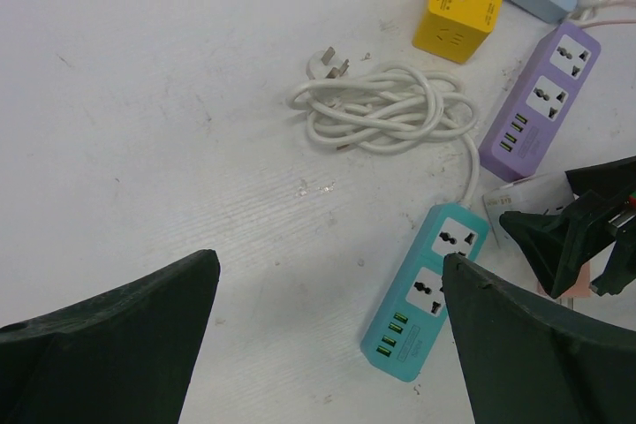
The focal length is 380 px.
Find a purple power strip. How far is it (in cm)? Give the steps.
Position in the image: (543, 94)
Endpoints: (498, 175), (579, 28)
Span in the image = sqrt((579 - 498)**2 + (175 - 28)**2) = 168 px
Actual span ~ 16.4 cm
Depth = focal length * actual span / span in the image = 380 * 16.4 / 168 = 37.1 cm
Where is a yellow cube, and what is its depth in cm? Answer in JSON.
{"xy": [458, 24], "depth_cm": 32.5}
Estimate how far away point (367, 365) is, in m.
0.352
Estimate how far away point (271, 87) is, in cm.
35.7
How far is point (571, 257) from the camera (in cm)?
24.2
